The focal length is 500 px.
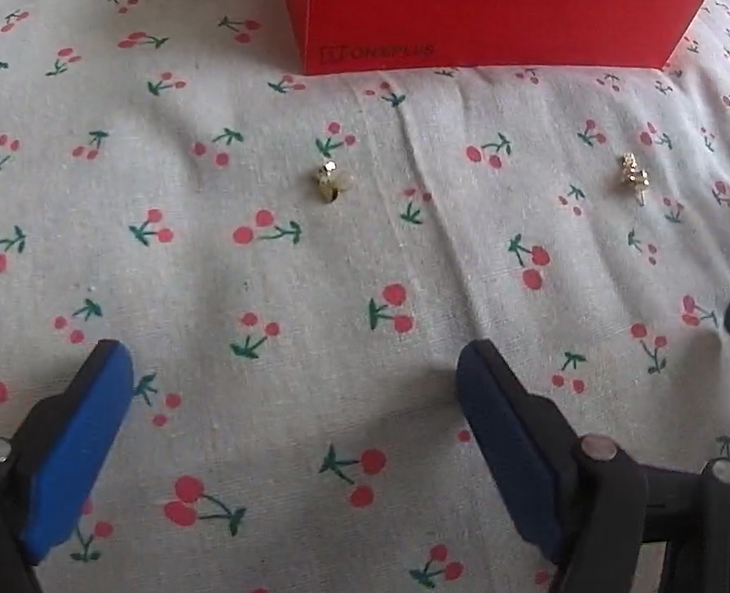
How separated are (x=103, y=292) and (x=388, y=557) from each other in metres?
0.10

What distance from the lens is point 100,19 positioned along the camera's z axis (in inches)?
5.81

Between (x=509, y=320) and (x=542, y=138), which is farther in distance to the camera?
(x=542, y=138)

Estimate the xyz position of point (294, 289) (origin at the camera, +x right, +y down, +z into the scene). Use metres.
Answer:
(-0.018, -0.002, 0.128)

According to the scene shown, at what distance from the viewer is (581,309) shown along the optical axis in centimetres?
13.7

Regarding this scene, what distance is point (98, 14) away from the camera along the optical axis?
148 mm

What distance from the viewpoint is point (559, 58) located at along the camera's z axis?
0.571ft

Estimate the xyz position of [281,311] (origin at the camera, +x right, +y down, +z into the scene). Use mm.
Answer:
(-21, 4, 125)

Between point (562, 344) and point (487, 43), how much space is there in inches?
4.21

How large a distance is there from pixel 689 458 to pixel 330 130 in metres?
0.15

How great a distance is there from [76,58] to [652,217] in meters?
0.21

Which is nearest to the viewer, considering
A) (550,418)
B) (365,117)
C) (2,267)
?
(550,418)

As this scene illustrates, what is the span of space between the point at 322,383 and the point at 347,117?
8.2cm

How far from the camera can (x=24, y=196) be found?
0.399 feet

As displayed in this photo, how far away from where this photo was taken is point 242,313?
0.12 meters

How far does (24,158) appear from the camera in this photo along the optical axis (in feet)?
0.41

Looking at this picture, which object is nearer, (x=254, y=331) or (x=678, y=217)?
(x=254, y=331)

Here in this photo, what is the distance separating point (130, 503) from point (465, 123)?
0.15m

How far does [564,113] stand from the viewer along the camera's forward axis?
16.7cm

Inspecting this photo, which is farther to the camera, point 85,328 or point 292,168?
point 292,168

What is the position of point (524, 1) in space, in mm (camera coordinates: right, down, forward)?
(59, -97, 144)

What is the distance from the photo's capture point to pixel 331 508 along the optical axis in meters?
0.11

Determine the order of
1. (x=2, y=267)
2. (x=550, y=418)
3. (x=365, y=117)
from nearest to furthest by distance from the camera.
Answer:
(x=550, y=418), (x=2, y=267), (x=365, y=117)
